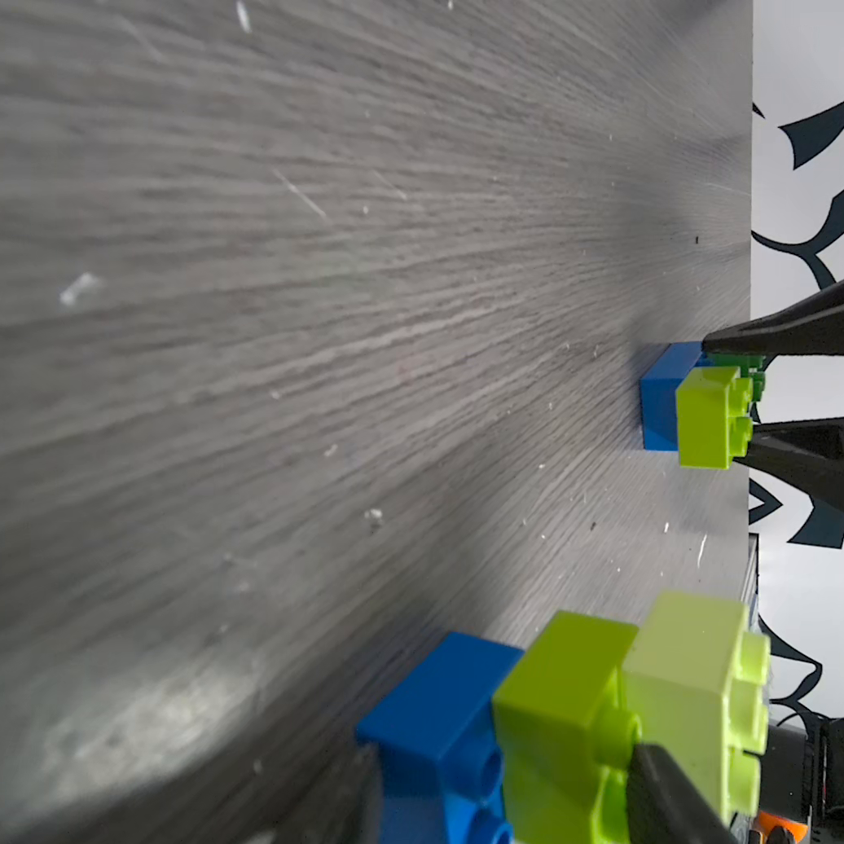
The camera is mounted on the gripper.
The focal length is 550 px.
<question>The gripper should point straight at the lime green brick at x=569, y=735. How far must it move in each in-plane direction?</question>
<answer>You'd go 1.3 cm right and 1.6 cm up.</answer>
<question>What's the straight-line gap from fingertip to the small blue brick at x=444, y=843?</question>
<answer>1.4 cm in a straight line.</answer>
